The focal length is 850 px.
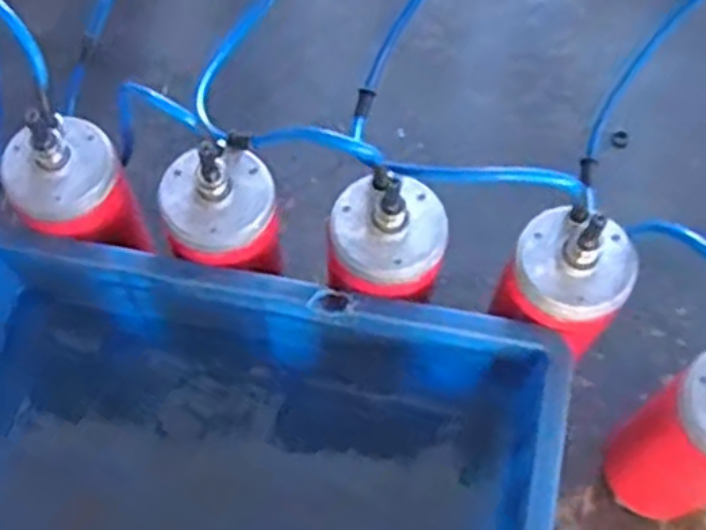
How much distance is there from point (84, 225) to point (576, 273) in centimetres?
31.6

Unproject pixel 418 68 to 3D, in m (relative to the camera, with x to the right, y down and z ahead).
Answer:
(0.059, -0.175, 0.799)

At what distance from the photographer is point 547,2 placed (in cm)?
83.1

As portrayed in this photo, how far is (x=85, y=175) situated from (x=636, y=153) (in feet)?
1.54

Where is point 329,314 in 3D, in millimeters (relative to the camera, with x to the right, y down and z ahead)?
(-15, 33, 539)

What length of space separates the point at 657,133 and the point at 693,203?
73mm

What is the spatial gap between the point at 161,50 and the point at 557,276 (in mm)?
461

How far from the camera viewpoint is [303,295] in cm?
54.2

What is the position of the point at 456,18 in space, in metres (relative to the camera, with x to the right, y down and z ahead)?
(0.095, -0.225, 0.825)

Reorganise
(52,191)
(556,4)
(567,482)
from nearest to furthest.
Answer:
(52,191), (567,482), (556,4)

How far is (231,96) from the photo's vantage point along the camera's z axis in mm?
762

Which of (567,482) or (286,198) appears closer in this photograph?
(567,482)

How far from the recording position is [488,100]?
2.583ft

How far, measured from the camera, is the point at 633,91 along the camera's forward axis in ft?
2.58

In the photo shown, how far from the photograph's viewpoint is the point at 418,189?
551mm

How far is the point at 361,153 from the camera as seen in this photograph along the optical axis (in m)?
0.51

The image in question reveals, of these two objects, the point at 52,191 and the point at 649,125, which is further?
the point at 649,125

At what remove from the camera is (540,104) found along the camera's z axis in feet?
2.57

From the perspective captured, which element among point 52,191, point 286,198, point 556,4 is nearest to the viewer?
point 52,191

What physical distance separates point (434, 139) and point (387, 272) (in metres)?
0.26

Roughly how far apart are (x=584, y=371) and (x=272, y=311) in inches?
11.27

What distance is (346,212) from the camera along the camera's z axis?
542mm

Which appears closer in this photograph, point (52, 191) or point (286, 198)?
point (52, 191)
